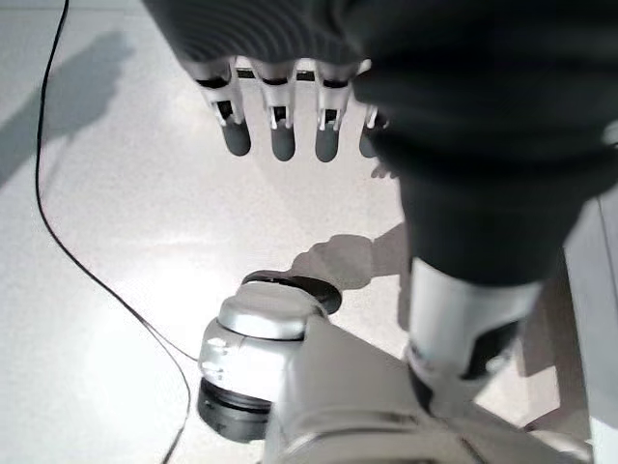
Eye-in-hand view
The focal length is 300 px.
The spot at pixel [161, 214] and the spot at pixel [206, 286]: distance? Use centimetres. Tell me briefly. About 17.2 cm.
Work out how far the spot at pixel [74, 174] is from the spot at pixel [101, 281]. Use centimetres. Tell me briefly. Looks like 22.8 cm.
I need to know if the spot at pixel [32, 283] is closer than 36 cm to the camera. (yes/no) no
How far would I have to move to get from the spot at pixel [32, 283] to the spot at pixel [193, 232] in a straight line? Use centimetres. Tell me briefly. Around 30.7 cm, point to point.
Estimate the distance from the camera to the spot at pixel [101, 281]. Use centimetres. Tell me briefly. Close to 56.1 cm.
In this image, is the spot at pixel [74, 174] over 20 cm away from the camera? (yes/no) yes
